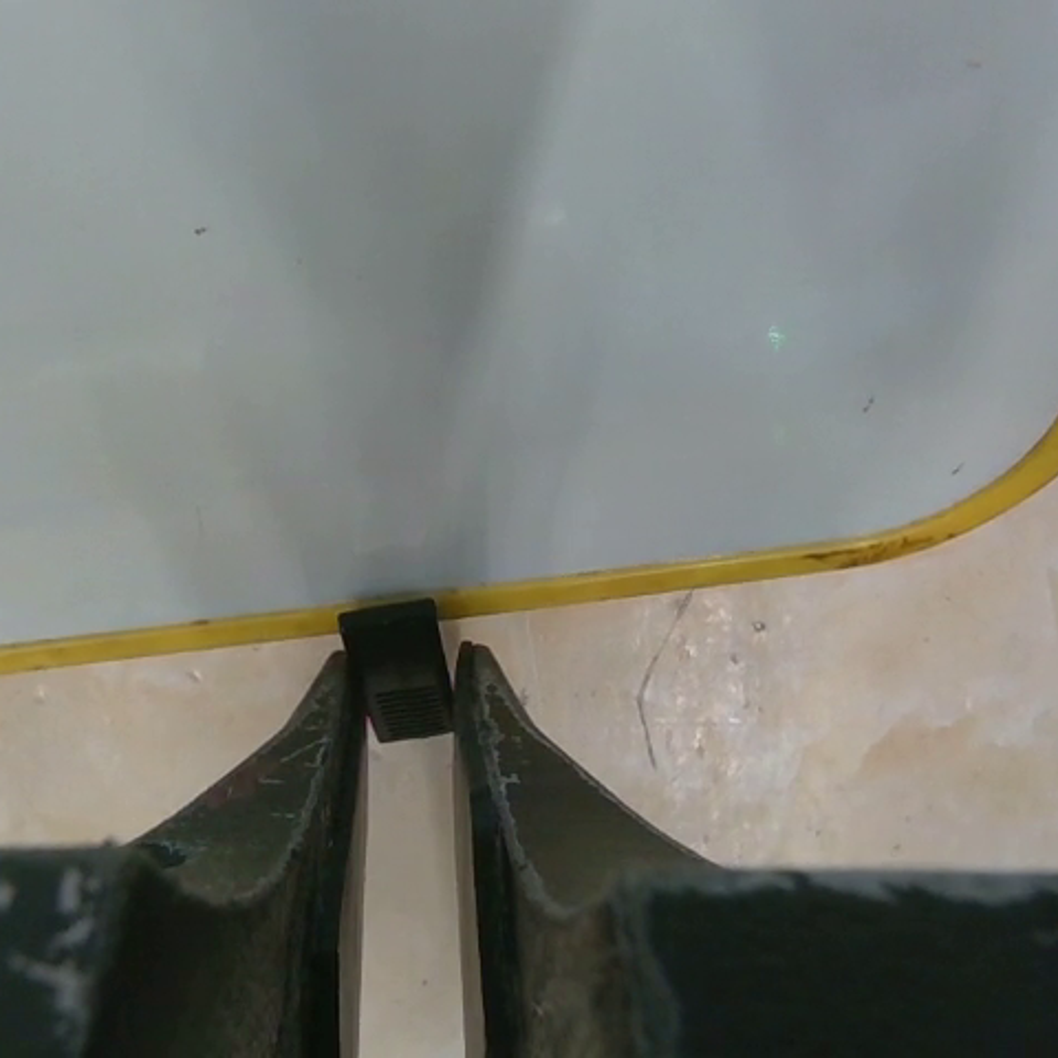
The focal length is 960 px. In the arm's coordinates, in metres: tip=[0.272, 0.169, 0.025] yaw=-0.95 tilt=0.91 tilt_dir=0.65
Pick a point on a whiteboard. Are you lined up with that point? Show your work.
Whiteboard: at (69, 318)
Where the gripper would land if it went straight down: (418, 667)
Offset right in the image ~ -0.028 m
Offset up in the image ~ 0.038 m
Image right, in the arm's axes = (cos(yaw), sin(yaw)) = (cos(-0.95), sin(-0.95)) = (0.582, -0.813)
Image up, in the arm's axes = (-sin(yaw), cos(yaw)) = (0.813, 0.582)
Move = offset right * image right + offset up * image up = -0.028 * (0.582, -0.813) + 0.038 * (0.813, 0.582) = (0.015, 0.045) m
Target = tip + move = (0.272, 0.169) + (0.015, 0.045) = (0.287, 0.214) m
Length of the move = sqrt(0.015**2 + 0.045**2) = 0.047 m
Lined up (within 0.02 m)? 0.047 >= 0.02, so no
